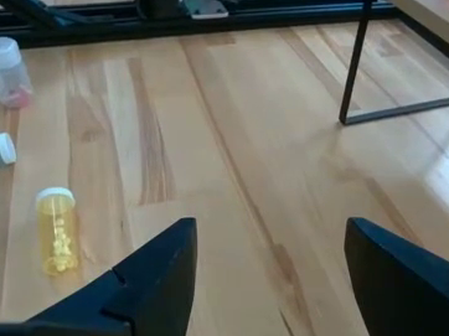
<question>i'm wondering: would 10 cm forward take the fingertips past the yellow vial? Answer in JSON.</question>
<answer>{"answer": false}</answer>
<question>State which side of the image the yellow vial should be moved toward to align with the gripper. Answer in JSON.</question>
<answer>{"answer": "right"}</answer>
